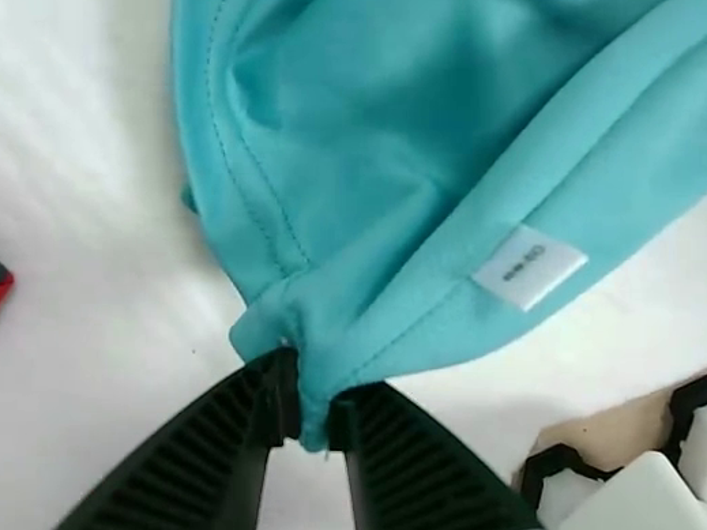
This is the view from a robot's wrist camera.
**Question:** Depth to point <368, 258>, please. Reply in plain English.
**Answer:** Around 14.0 cm.

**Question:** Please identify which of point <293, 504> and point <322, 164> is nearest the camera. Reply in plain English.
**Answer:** Going with point <322, 164>.

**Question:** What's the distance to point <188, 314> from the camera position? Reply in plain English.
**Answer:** Estimated at 17.1 cm.

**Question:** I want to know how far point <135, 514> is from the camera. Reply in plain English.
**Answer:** About 8.3 cm from the camera.

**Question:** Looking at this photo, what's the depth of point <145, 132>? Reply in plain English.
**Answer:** Somewhere near 14.6 cm.

